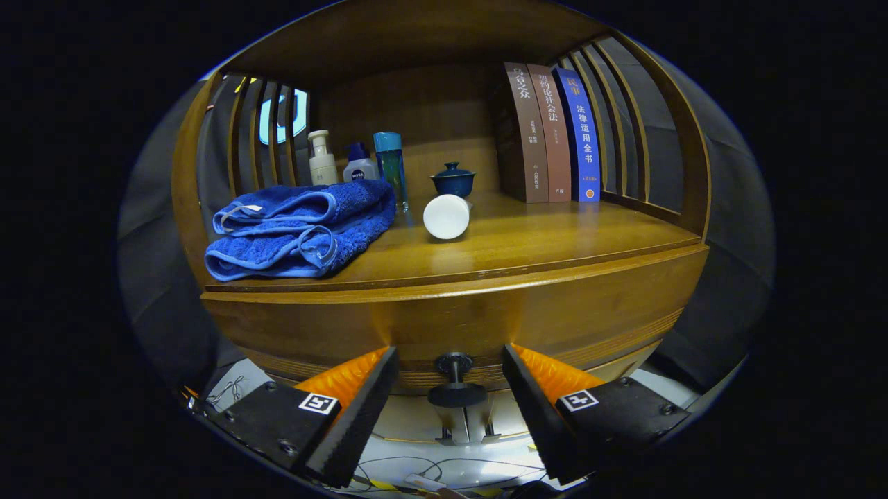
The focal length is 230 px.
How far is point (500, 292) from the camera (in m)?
0.117
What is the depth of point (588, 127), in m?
0.231
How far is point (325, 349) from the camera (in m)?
0.135
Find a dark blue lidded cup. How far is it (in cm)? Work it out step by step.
Location: (453, 180)
Endpoints: (431, 176), (473, 182)
Span in pixels = √((473 - 431)² + (182 - 176)²) = 42 px
Physical span ≈ 6.4 cm
Depth = focal length · physical span / span in pixels = 230 · 6.4 / 42 = 35.0 cm
